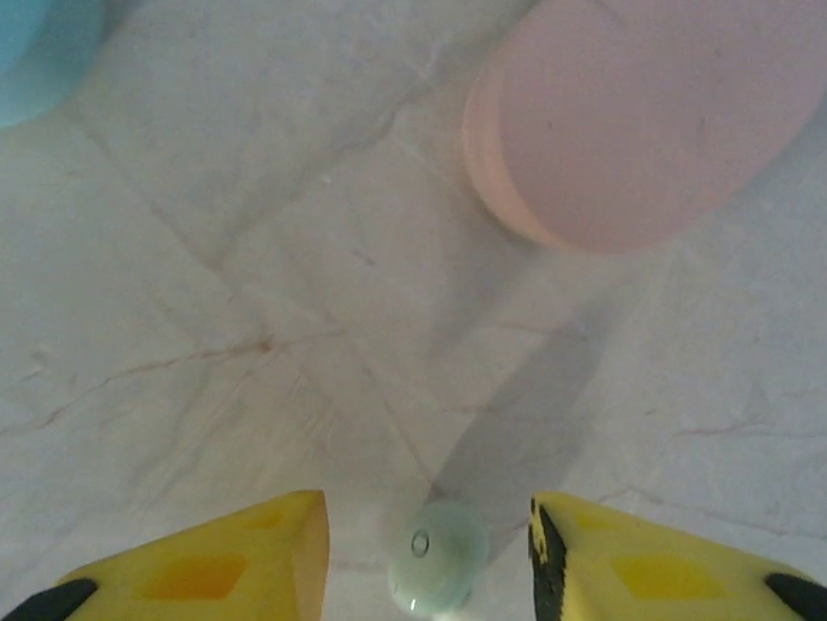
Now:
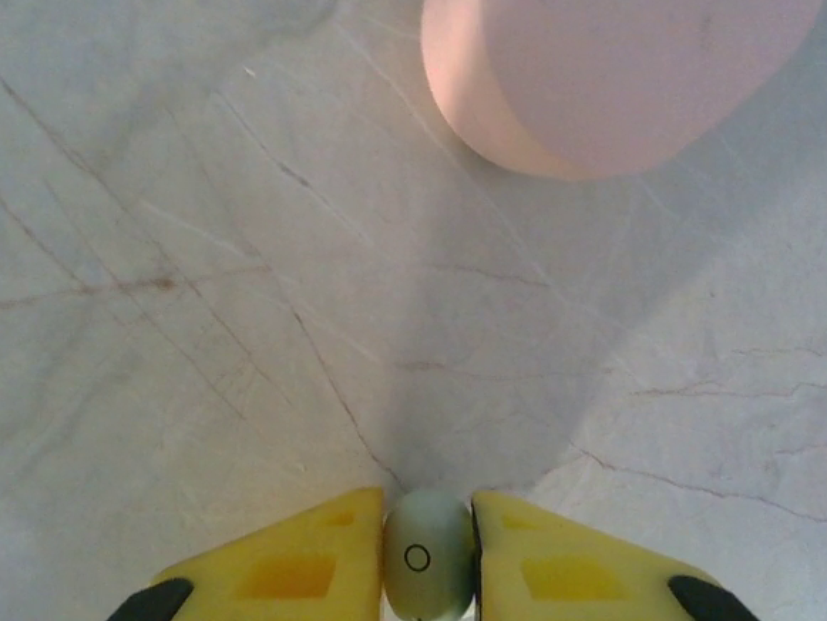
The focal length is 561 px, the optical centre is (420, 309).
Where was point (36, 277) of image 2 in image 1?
[172, 345]
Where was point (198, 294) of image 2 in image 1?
[289, 354]
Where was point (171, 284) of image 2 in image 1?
[269, 347]
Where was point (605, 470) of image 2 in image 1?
[653, 504]
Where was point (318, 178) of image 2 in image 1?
[382, 258]
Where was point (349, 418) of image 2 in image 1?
[412, 453]
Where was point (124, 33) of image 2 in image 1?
[234, 161]
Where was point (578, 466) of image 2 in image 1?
[625, 500]
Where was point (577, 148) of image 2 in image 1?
[591, 235]
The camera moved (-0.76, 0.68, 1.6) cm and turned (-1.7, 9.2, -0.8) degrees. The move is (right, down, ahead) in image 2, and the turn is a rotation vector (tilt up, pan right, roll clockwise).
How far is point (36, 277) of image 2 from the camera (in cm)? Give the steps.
Same point in image 1: (172, 345)
Lens distortion: small
Corrected for the turn = (172, 345) rotated by (1.7, -9.2, 0.8) degrees = (55, 326)
Shift in y = 326 − 277 = 49 px
Pixels from centre = 326 − 309 = 17 px
Depth = (focal length × move down − pixels from centre × move ahead) ÷ shift = (561 × 0.68 − 17 × 1.6) ÷ 49 = (381.48 − 27.2) ÷ 49 = 354.28 ÷ 49 = 7.2 cm
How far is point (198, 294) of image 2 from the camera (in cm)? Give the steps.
Same point in image 1: (289, 354)
Lens distortion: small
Corrected for the turn = (289, 354) rotated by (1.7, -9.2, 0.8) degrees = (189, 337)
Shift in y = 337 − 294 = 43 px
Pixels from centre = 337 − 309 = 28 px
Depth = (focal length × move down − pixels from centre × move ahead) ÷ shift = (561 × 0.68 − 28 × 1.6) ÷ 43 = (381.48 − 44.8) ÷ 43 = 336.68 ÷ 43 = 7.8 cm
